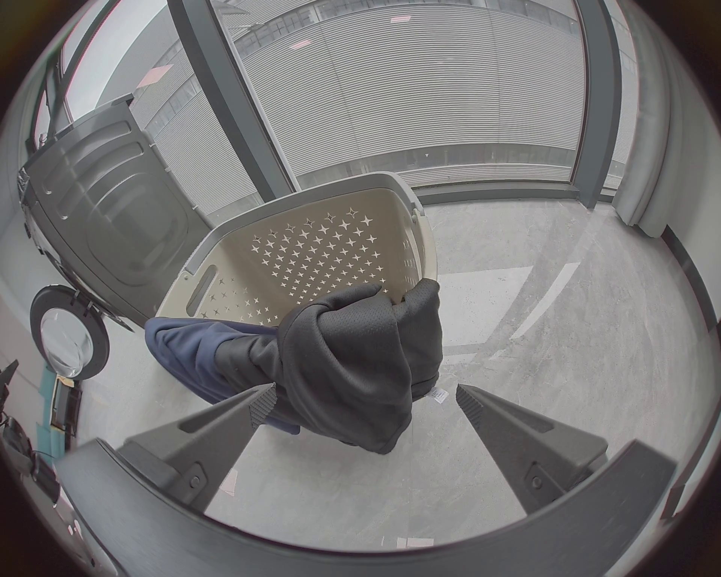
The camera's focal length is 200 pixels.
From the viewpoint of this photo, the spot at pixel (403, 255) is 32.4 cm away.
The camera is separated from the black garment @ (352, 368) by 11.8 cm.
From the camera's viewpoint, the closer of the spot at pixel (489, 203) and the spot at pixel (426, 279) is the spot at pixel (426, 279).
